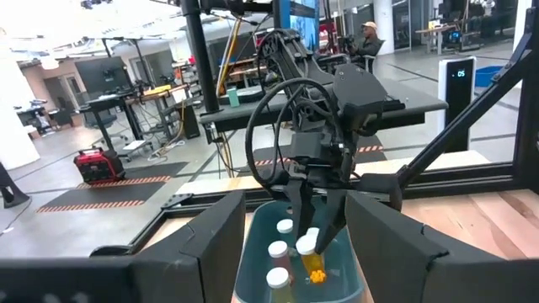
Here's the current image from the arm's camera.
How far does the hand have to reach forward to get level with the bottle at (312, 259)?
about 0.172 m
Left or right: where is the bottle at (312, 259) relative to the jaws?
right
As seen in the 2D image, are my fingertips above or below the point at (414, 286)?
above
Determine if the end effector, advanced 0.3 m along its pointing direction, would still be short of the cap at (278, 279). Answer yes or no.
no
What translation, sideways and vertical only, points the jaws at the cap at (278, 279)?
left: 0.003 m; down: 0.198 m
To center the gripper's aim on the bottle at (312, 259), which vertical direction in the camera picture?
down
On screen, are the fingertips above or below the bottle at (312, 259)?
above
